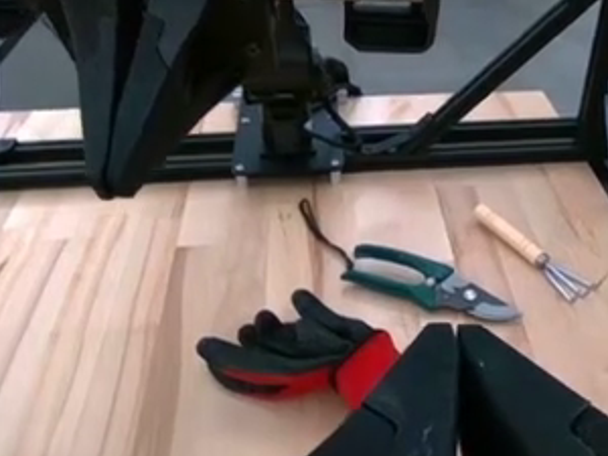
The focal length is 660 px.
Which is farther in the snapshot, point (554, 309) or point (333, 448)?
point (554, 309)

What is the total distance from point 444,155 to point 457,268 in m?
0.19

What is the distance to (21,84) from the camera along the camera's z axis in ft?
9.66

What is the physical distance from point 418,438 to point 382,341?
44.2cm

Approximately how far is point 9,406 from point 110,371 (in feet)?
0.25

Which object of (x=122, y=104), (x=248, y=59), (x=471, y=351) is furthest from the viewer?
(x=248, y=59)

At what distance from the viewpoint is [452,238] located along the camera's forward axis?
0.67 metres

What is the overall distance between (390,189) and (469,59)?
8.148 feet

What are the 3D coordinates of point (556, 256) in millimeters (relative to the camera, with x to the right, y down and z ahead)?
(257, 29, 638)

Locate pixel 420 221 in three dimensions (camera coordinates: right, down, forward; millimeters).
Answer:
(127, -6, 697)

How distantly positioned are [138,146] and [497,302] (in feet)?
1.49

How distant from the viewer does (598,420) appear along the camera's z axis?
67mm

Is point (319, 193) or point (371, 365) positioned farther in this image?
point (319, 193)

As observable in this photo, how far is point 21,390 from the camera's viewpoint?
1.834 ft

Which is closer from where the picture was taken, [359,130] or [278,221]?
[278,221]

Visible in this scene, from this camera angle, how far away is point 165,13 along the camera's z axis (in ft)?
0.66

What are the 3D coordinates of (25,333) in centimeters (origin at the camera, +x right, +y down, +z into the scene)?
(-23.9, 9.3, 60.9)

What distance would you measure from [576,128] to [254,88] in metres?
0.39

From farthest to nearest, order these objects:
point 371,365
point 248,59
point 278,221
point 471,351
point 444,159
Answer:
point 444,159
point 278,221
point 371,365
point 248,59
point 471,351

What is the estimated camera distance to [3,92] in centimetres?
288.3

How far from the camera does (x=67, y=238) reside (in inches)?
28.09

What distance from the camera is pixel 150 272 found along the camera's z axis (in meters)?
0.66

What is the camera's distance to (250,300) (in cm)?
62.0
